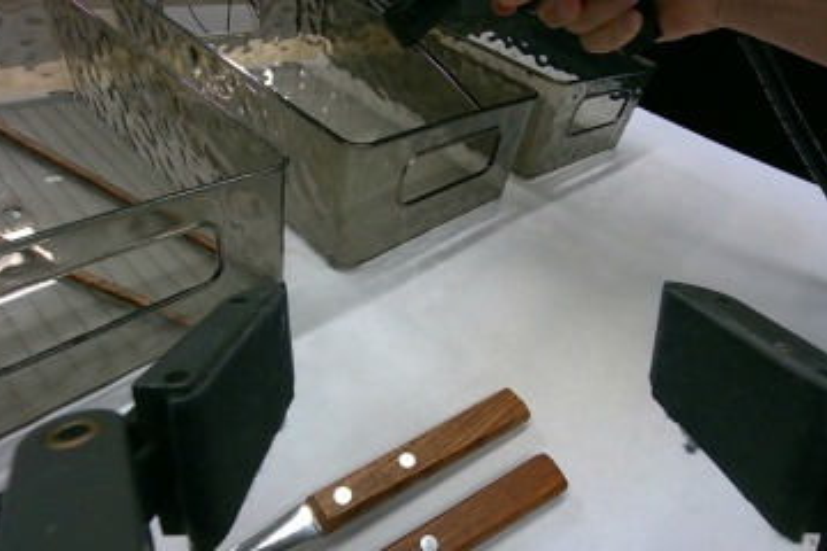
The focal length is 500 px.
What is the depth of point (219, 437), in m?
0.068
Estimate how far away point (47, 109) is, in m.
0.328
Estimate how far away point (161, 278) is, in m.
0.235
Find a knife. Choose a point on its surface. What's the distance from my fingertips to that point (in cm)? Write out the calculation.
Where the fingertips would meet: at (478, 303), depth ≈ 11.2 cm
Knife: at (407, 464), depth ≈ 18.2 cm
Ahead = object depth − fingertip depth = 18.2 − 11.2 = 7.0 cm
Right of the fingertips ≈ -1.9 cm
Down from the fingertips ≈ 6.3 cm
Distance = √(ahead² + right² + down²) = √(7.0² + (-1.9)² + 6.3²) = 9.6 cm
